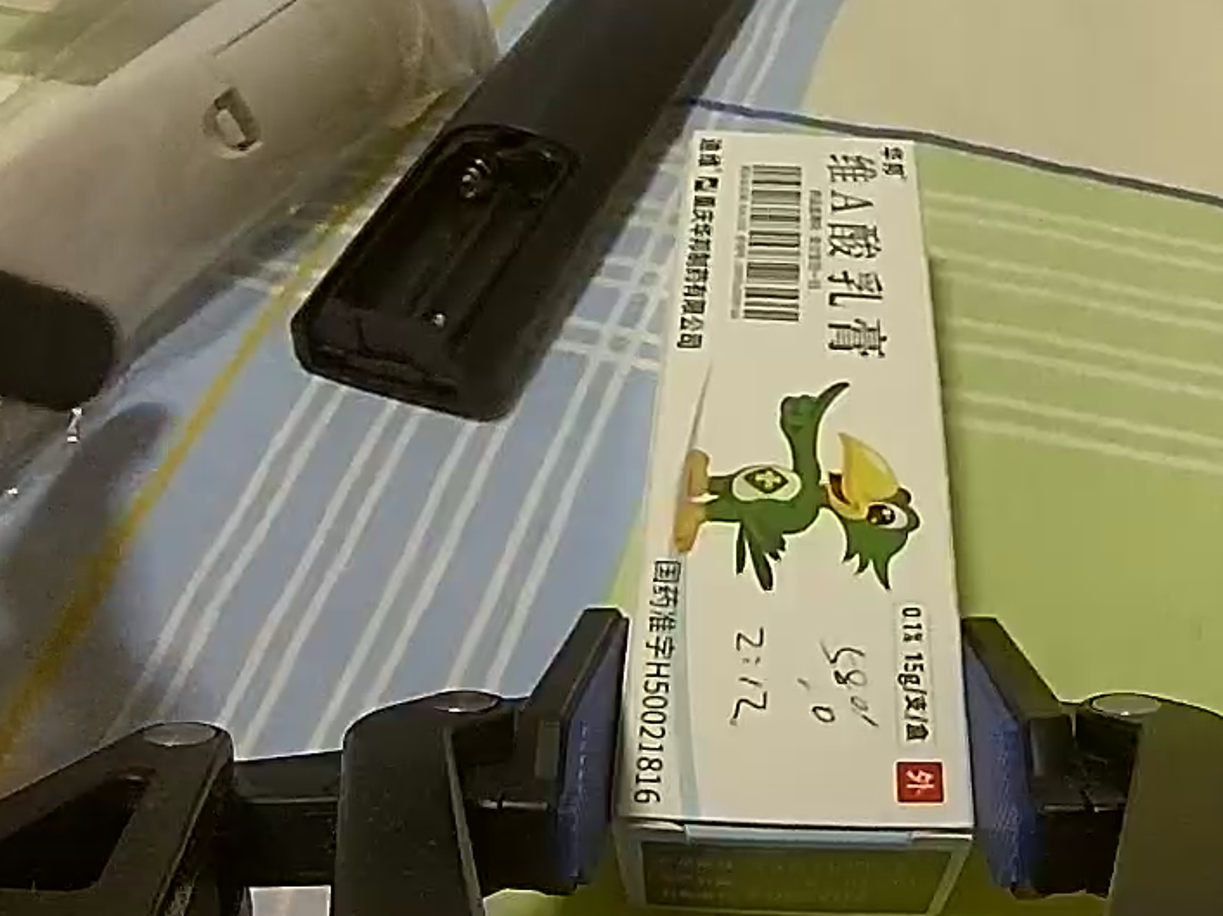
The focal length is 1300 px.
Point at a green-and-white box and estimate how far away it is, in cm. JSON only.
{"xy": [790, 684], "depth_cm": 12.5}
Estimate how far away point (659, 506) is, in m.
0.141
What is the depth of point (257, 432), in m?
0.194
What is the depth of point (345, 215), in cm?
23.3
